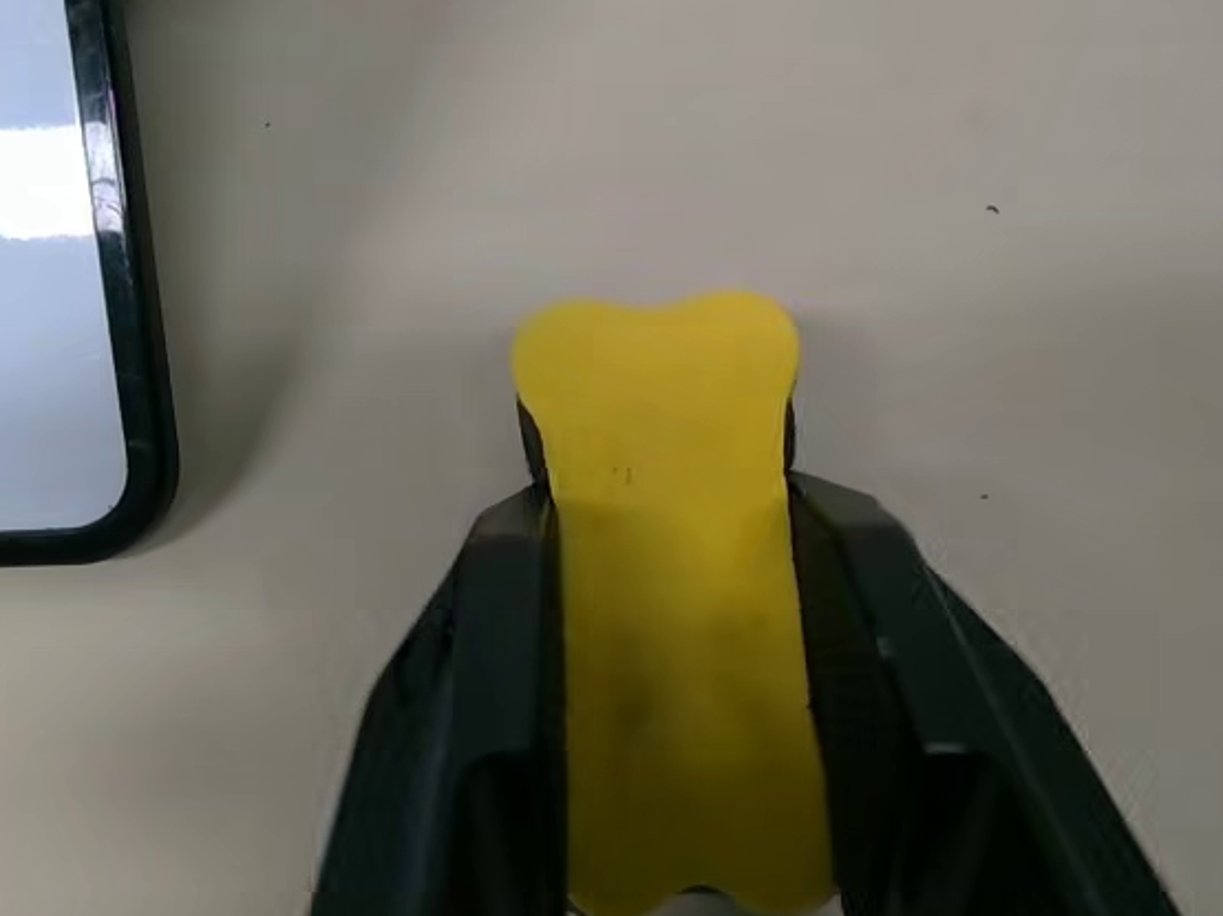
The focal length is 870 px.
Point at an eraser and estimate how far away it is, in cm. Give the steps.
Pixel: (661, 376)
Opposite edges: (653, 307), (689, 888)
Size in pixels = sqrt((689 - 653)**2 + (888 - 307)**2) = 582 px
True size ~ 5.9 cm
Distance from the camera = focal length * true size / size in pixels = 870 * 5.9 / 582 = 8.8 cm
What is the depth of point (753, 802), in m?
0.080
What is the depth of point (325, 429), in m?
0.106
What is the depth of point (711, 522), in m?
0.089
